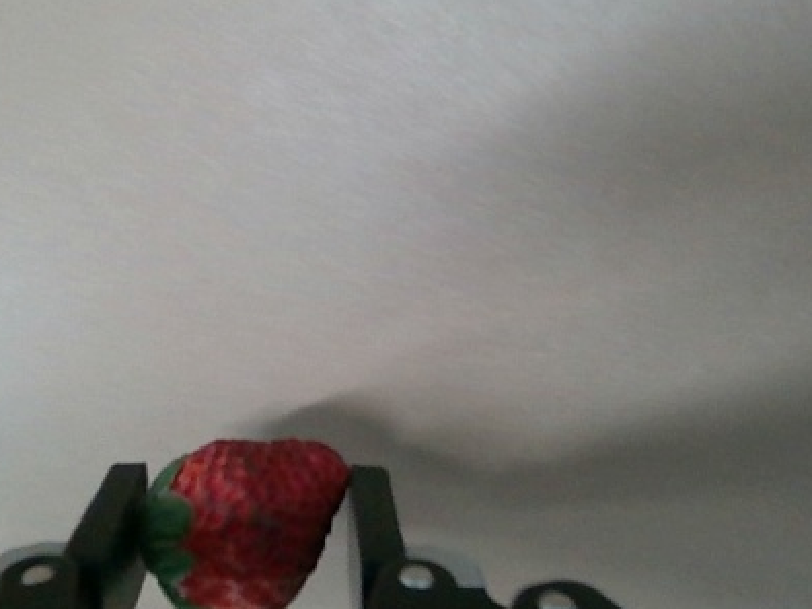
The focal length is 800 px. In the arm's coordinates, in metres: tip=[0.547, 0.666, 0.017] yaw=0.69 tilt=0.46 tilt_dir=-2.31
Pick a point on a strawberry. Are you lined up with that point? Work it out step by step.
Strawberry: at (237, 511)
Going straight down, the gripper lands at: (250, 511)
Gap right in the image: about 0.010 m
Gap up in the image: about 0.014 m
Image right, in the arm's axes = (cos(yaw), sin(yaw)) = (cos(0.69), sin(0.69)) = (0.771, 0.637)
Image up, in the arm's axes = (-sin(yaw), cos(yaw)) = (-0.637, 0.771)
Move = gap right * image right + gap up * image up = 0.010 * (0.771, 0.637) + 0.014 * (-0.637, 0.771) = (-0.001, 0.017) m
Goal = tip + move = (0.547, 0.666) + (-0.001, 0.017) = (0.546, 0.683) m
Length of the move = sqrt((-0.001)^2 + 0.017^2) = 0.017 m
Lined up (within 0.02 m)? 0.017 < 0.02, so yes
